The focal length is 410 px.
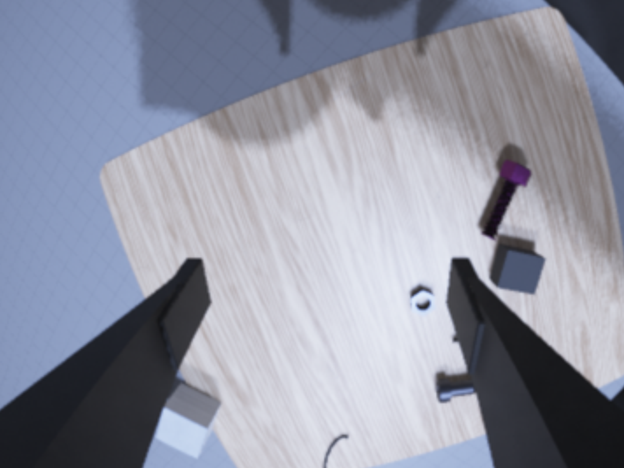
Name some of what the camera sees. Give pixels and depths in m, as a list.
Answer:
- cube (188, 419): 0.280 m
- block (516, 269): 0.243 m
- nut (426, 307): 0.272 m
- bolt (509, 184): 0.240 m

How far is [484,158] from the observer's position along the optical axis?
25.1cm

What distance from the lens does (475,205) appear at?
0.258m

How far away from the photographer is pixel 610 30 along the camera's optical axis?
1.701 feet

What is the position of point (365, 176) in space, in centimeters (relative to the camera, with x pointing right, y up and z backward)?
(3.4, 3.7, -26.4)

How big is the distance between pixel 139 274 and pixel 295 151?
0.153 meters

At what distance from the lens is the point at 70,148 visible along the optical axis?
0.288m

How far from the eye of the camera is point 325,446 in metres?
0.312

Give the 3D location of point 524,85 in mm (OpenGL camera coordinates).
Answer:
(140, 100, -237)

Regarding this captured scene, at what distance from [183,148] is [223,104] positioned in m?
0.042

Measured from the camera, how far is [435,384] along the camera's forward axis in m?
0.289

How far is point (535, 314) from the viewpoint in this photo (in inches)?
10.55

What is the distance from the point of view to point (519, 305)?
0.880ft

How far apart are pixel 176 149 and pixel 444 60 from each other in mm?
191

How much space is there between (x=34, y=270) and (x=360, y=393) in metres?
0.301
